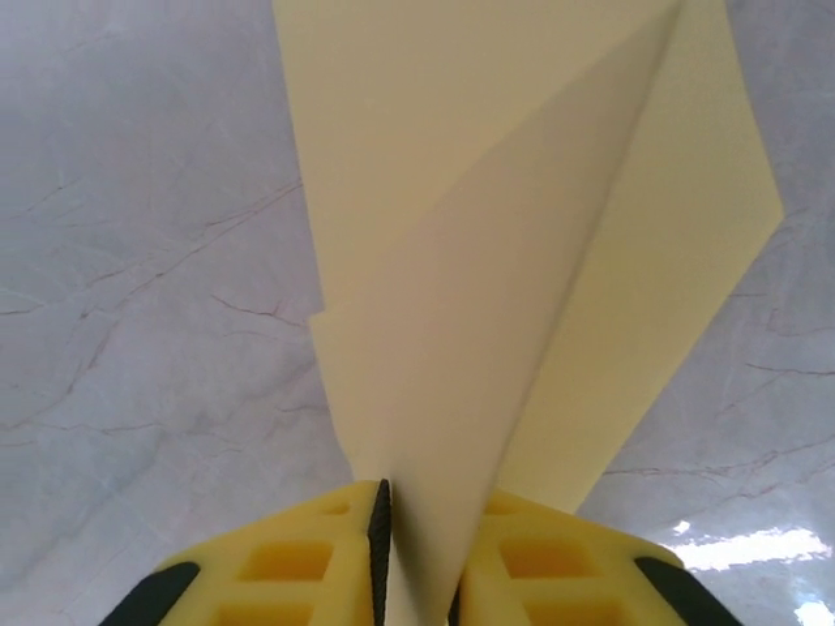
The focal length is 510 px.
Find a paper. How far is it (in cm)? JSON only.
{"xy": [467, 137], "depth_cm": 12.1}
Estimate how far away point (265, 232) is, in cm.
12.0
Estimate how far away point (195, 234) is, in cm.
12.2
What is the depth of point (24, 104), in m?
0.13
